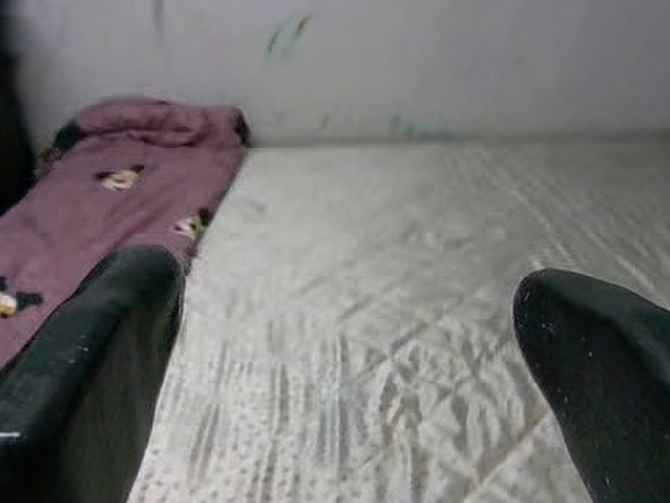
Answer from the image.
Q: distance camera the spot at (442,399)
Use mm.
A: Somewhere near 605 millimeters.
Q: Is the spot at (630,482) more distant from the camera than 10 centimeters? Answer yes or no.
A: No.
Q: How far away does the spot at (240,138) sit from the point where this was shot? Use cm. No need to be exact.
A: Roughly 132 centimeters from the viewpoint.
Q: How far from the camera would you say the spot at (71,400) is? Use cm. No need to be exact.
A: 6 centimeters from the camera.
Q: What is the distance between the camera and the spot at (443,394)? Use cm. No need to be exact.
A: About 61 centimeters from the camera.
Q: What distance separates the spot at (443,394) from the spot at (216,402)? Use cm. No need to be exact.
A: That's roughly 25 centimeters.
